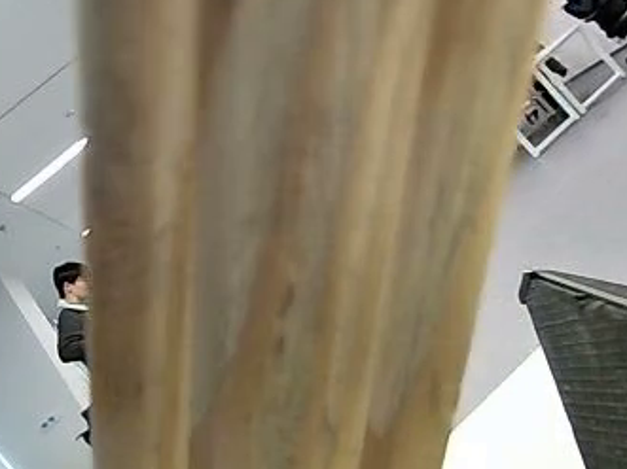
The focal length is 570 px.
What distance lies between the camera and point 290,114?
5.3 centimetres

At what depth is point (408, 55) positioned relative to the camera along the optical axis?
53mm

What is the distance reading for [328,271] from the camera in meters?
0.06

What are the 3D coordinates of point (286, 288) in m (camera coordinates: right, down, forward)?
(-0.003, 0.006, 0.059)

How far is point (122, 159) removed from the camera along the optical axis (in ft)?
0.18

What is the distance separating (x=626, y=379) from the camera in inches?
3.08

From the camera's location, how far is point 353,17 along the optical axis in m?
0.05

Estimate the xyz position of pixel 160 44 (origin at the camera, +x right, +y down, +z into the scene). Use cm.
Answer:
(-1.4, -1.7, 5.1)

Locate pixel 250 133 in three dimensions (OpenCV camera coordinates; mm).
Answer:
(-6, -9, 53)

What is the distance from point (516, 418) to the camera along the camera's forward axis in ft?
2.42

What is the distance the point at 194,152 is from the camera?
0.05m

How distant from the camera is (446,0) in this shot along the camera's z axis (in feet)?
0.17
